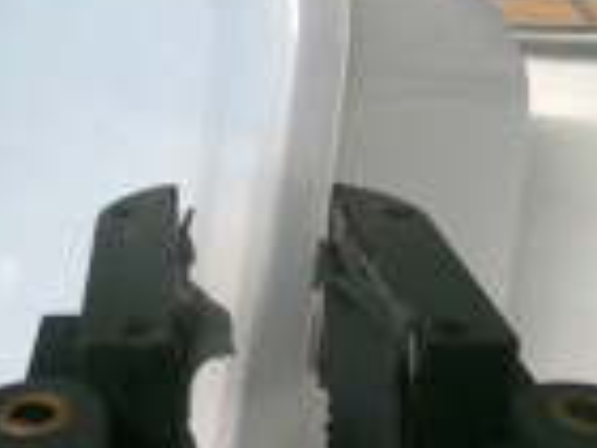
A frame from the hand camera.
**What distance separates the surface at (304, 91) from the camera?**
11.7 centimetres

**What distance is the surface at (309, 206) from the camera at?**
12.0 centimetres

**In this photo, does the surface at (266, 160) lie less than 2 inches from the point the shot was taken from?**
no

